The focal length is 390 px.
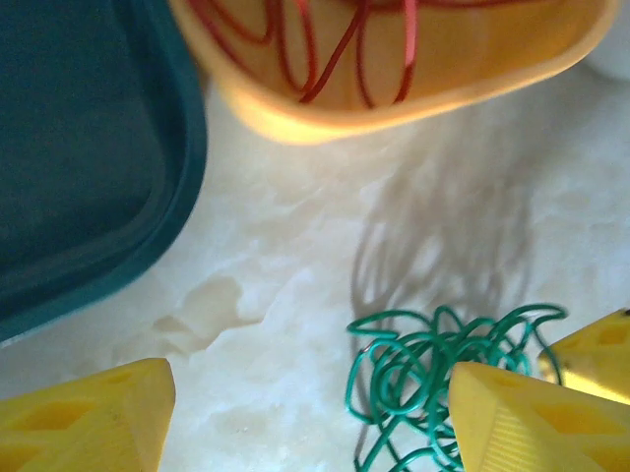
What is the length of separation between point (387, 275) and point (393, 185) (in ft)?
0.144

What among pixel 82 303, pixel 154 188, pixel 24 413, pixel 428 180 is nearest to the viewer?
pixel 24 413

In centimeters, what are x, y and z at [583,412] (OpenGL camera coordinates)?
(5.0, -3.2, -7.0)

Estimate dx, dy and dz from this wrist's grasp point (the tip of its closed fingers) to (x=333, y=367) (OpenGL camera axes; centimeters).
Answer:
(1.1, -2.6, -8.7)

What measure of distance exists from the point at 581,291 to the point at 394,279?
111 millimetres

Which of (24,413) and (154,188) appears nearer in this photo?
(24,413)

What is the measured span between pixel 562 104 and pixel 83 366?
269 mm

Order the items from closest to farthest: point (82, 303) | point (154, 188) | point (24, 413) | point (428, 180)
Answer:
point (24, 413)
point (82, 303)
point (154, 188)
point (428, 180)

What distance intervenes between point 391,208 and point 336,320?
0.195 ft

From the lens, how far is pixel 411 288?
190 mm

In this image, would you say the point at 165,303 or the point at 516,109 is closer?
the point at 165,303

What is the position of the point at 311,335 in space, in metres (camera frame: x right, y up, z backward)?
(0.001, -0.045, -0.179)

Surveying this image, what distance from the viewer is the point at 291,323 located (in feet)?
0.581

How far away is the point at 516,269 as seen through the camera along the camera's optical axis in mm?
202

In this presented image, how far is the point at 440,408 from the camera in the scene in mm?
155

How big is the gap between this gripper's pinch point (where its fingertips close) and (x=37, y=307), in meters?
0.074

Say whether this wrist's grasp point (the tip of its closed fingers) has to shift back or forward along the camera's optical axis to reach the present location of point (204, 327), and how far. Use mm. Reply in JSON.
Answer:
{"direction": "forward", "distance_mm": 75}

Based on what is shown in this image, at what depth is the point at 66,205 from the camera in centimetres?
15.5

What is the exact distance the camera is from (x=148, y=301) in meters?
0.164

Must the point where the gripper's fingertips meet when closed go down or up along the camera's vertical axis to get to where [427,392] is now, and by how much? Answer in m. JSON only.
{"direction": "down", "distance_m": 0.027}

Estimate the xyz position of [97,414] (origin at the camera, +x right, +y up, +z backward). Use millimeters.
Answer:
(-36, -30, -65)

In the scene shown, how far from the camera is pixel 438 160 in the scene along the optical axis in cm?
19.4

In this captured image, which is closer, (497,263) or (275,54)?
(275,54)

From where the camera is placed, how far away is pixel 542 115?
0.679 feet

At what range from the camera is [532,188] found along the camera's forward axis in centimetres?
20.5

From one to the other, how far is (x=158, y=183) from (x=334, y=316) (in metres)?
0.097

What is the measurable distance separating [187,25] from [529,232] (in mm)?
188
